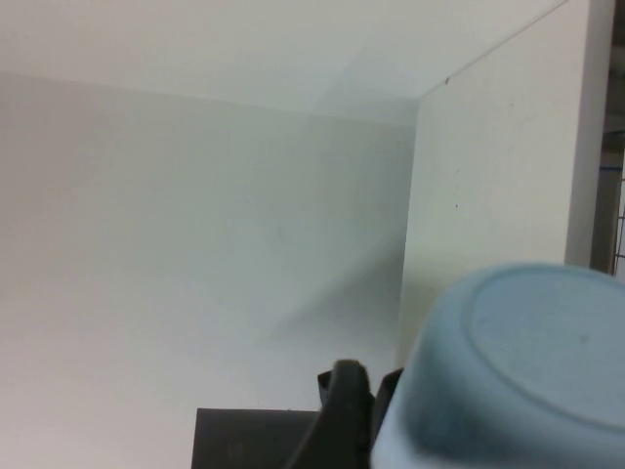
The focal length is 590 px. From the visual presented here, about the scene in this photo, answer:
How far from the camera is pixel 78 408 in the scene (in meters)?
0.849

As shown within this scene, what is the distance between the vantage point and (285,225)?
92.7cm

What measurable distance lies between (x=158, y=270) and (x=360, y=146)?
1.223 ft

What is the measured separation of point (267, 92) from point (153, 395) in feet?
1.567

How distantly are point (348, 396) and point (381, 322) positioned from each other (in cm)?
89.9

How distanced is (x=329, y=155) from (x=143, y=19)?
0.379 m

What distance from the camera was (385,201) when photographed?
38.23 inches

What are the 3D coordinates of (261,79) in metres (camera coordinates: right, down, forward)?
(-0.060, -0.222, 0.811)

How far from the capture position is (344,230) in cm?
95.3

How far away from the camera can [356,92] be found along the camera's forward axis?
84.7cm

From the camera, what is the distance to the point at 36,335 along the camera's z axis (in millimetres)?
829

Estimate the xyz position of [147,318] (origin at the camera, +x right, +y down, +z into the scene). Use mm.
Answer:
(-231, 113, 873)

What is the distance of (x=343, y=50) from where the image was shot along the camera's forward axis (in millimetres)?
704

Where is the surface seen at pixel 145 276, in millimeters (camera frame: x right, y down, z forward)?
(-233, 51, 870)

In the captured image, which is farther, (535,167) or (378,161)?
(378,161)

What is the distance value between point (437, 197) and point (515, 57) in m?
0.234

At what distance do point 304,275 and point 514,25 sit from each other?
0.473 m

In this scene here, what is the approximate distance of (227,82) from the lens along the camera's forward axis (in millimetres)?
824

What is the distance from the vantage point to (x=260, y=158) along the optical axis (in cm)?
90.9

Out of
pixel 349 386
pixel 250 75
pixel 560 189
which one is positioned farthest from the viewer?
pixel 250 75

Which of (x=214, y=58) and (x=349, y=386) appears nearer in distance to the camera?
(x=349, y=386)

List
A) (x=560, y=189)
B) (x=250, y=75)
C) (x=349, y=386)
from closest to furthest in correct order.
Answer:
1. (x=349, y=386)
2. (x=560, y=189)
3. (x=250, y=75)

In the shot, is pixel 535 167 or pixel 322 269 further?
pixel 322 269
